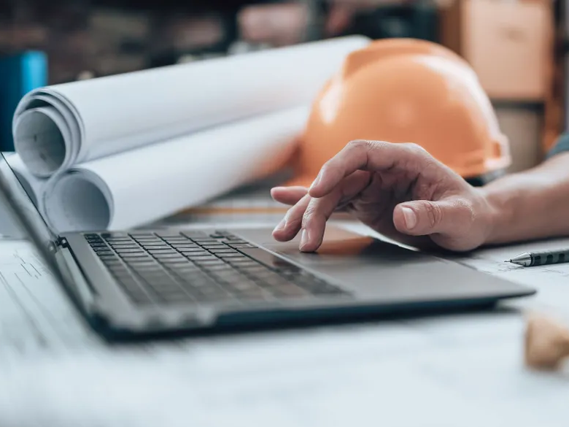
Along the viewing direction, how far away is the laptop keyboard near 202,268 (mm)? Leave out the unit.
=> 837
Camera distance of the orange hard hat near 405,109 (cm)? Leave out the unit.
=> 126.8
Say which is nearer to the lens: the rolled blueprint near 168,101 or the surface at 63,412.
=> surface at 63,412
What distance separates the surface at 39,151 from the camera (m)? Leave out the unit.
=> 1.146
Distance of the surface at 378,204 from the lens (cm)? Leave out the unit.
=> 105.3
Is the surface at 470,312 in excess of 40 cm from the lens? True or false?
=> true
